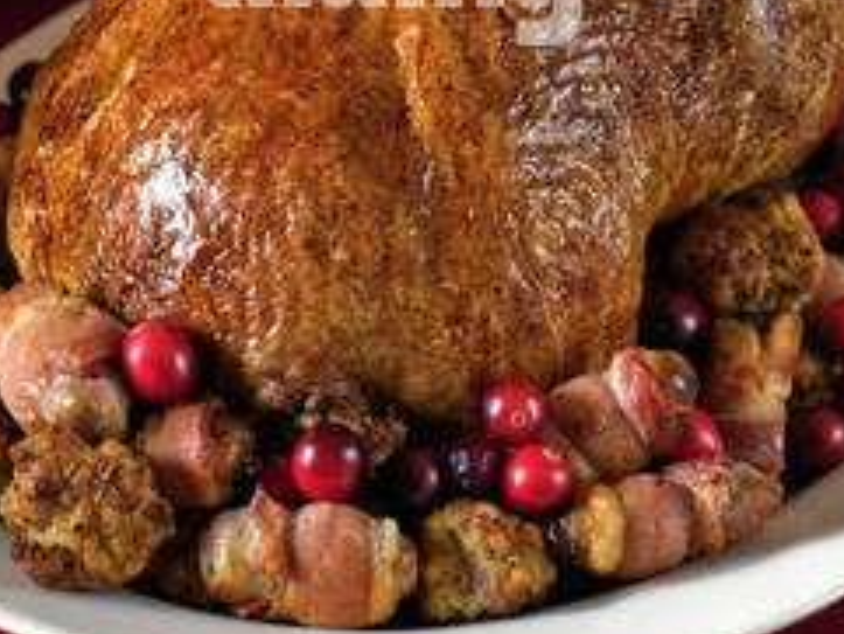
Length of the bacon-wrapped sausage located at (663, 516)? 6.4 cm.
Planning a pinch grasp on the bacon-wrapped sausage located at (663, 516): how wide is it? 2.7 cm.
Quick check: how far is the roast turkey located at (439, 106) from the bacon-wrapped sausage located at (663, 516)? 13.2 cm.
